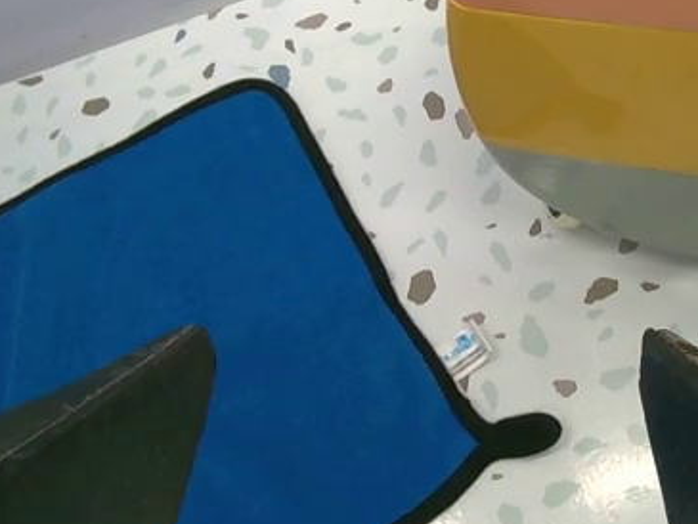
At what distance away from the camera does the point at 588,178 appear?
0.935 feet

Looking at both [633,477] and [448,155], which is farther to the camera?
[448,155]

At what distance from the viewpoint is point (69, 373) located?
1.380 ft

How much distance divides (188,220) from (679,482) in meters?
0.358

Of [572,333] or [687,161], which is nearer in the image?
[687,161]

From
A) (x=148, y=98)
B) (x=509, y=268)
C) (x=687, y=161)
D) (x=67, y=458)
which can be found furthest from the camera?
(x=148, y=98)

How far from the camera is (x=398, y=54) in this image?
45.2cm

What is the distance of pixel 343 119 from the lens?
17.48 inches

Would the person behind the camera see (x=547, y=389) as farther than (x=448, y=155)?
No

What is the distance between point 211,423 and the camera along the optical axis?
38.6 centimetres

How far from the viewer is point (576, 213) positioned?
0.320 meters

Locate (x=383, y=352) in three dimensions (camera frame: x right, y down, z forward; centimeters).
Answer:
(1.8, 4.4, 37.2)

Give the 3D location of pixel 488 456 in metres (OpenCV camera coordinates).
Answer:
(0.064, 0.089, 0.341)

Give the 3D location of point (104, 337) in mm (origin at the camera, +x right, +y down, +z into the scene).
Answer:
(-128, 40, 424)

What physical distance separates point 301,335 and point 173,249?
0.097 m

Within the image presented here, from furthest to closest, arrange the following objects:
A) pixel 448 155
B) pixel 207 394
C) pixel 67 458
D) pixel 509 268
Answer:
pixel 448 155, pixel 509 268, pixel 207 394, pixel 67 458

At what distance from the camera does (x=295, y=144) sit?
1.447ft

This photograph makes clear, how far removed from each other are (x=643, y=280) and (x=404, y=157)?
14.9cm

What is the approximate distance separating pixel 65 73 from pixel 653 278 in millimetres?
400

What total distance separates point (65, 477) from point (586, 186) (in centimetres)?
24.0

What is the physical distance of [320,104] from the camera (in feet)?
1.488

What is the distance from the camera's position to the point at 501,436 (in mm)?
341

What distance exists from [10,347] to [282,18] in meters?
0.252
